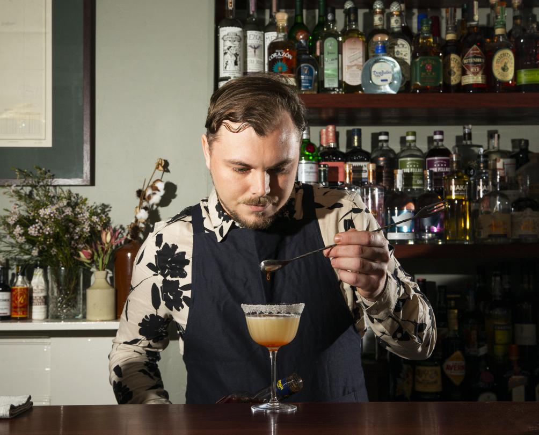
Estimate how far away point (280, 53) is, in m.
2.051
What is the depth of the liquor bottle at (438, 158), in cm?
210.7
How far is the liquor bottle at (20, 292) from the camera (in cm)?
203.7
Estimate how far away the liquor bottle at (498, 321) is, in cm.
210.9
